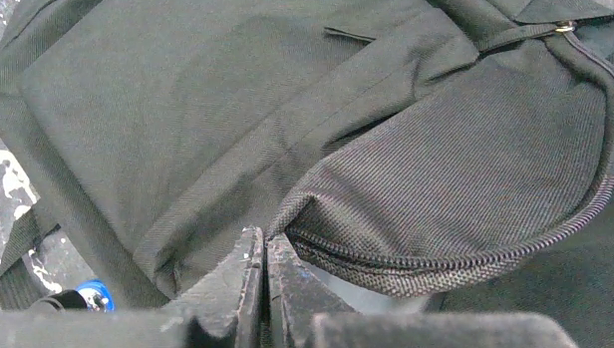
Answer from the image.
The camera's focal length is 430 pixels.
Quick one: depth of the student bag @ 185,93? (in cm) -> About 26.2 cm
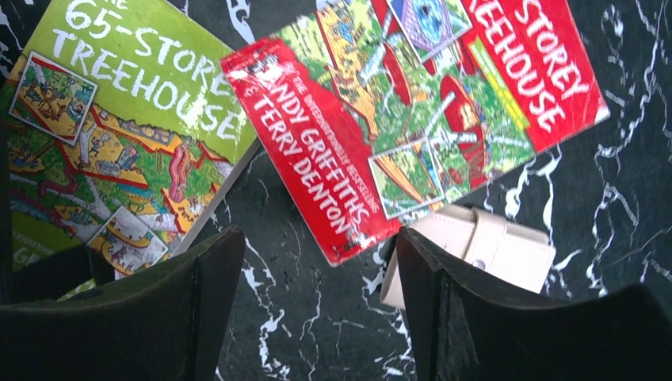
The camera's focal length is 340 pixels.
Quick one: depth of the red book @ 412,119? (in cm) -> About 19.9 cm
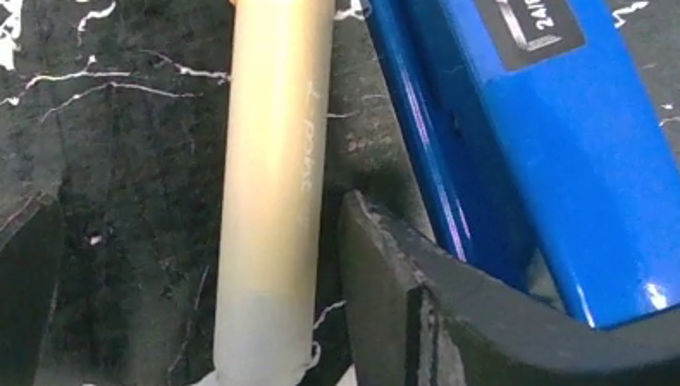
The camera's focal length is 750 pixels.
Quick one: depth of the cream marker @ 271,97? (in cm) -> About 14.1 cm
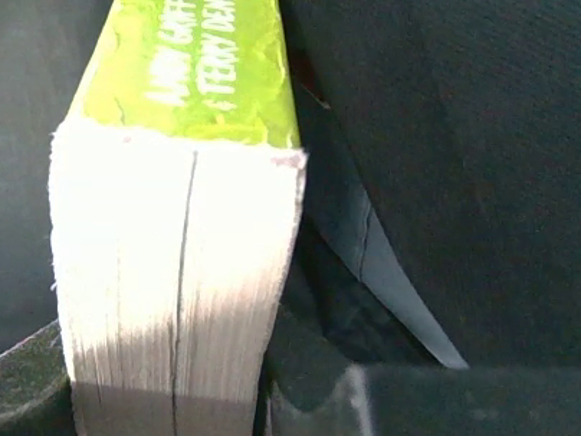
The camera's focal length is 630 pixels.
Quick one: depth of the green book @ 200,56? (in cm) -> About 7.5 cm
